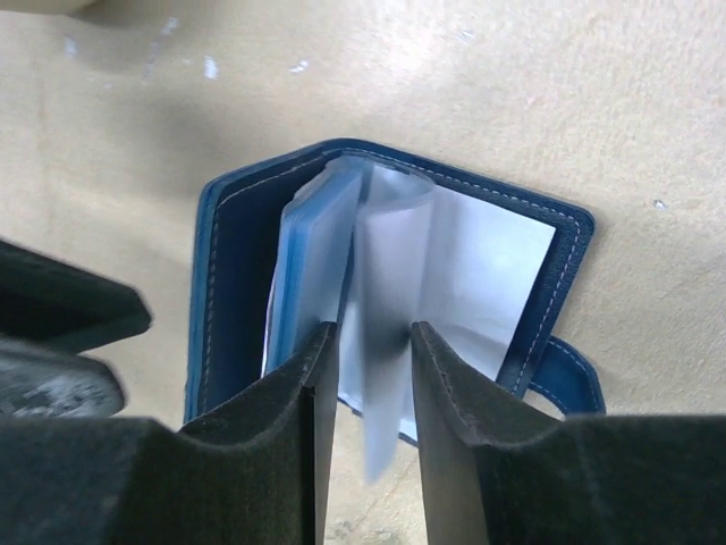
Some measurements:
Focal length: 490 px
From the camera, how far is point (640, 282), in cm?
14.0 centimetres

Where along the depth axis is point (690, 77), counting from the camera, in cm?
12.0 centimetres

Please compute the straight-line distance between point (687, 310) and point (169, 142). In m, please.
0.190 metres

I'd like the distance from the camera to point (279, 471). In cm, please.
6.4 centimetres

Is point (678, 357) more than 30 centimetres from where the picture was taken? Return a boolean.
False

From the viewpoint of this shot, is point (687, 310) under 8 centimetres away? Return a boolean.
False

